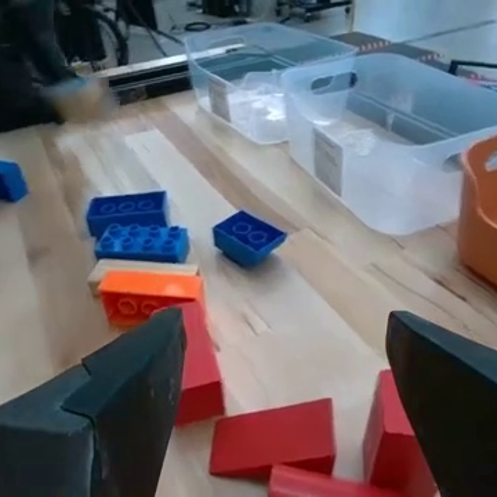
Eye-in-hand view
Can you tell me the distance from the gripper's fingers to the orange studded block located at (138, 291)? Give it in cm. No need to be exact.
Something like 19 centimeters.
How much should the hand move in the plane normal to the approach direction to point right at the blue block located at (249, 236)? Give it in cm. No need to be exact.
The gripper should go 1 centimeter left and 5 centimeters down.
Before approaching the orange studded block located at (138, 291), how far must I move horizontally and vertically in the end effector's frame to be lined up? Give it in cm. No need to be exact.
Shift 8 centimeters left and 7 centimeters down.
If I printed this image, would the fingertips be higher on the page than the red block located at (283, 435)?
Yes.
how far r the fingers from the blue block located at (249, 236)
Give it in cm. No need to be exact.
That's about 23 centimeters.
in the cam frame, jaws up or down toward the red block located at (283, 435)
The gripper should go down.
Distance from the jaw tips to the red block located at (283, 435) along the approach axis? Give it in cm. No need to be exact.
Estimated 8 centimeters.
